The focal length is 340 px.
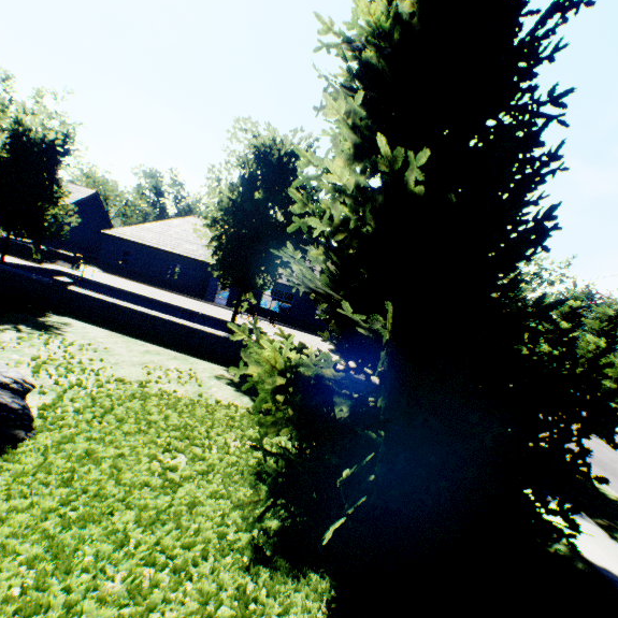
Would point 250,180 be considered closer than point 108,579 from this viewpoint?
No

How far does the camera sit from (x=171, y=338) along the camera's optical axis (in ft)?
35.1

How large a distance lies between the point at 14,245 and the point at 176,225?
47.2 ft

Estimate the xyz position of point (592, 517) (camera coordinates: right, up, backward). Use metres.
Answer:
(5.26, -3.87, -6.23)

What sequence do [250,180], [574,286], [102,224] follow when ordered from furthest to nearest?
[102,224] > [574,286] > [250,180]

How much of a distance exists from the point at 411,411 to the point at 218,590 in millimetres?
2464

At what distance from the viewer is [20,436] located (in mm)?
3965

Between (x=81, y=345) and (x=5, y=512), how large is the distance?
5.82 m

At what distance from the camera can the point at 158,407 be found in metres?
5.85

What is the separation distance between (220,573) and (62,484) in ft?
6.06

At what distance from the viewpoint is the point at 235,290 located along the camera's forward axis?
1231 inches

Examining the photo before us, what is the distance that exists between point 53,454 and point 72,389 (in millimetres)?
2198

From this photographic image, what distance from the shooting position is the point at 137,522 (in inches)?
129

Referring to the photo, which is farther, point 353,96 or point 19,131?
point 19,131

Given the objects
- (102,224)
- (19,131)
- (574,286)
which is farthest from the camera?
(102,224)

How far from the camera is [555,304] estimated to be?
4060 millimetres

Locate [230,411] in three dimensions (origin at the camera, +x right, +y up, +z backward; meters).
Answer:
(-1.50, -1.97, -6.60)

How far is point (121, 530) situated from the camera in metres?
3.11

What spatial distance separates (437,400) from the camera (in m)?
3.46

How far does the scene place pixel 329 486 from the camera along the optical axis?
12.4 feet

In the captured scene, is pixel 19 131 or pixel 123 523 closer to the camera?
pixel 123 523

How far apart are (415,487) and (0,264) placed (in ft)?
46.6

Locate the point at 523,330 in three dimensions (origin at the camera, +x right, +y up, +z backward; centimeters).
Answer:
(262, -26, -413)
